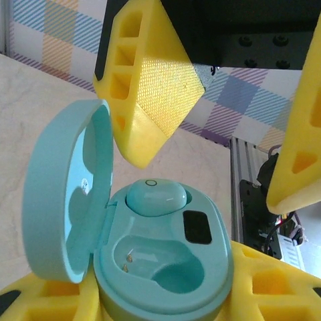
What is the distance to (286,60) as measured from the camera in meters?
0.12

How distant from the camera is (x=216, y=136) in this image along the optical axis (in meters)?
0.81

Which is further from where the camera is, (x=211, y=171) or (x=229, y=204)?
(x=211, y=171)

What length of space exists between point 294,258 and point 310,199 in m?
0.50

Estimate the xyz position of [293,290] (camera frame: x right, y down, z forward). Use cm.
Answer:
(3.1, 3.0, 6.0)

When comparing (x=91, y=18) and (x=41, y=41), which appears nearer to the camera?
(x=91, y=18)

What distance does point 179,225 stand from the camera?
0.08 meters

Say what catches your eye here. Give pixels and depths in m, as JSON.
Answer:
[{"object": "open charging case", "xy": [213, 281], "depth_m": 0.064}]

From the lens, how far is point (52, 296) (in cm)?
6.5

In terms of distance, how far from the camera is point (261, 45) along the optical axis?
0.396 feet

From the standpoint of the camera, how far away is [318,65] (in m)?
0.06

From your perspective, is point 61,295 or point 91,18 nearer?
point 61,295

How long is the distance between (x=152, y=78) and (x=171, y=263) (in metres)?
0.07

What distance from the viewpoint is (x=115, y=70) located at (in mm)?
101

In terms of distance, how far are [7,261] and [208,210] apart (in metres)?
0.33

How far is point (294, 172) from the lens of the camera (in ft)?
0.22

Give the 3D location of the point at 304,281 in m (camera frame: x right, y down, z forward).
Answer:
(0.035, 0.029, 0.062)
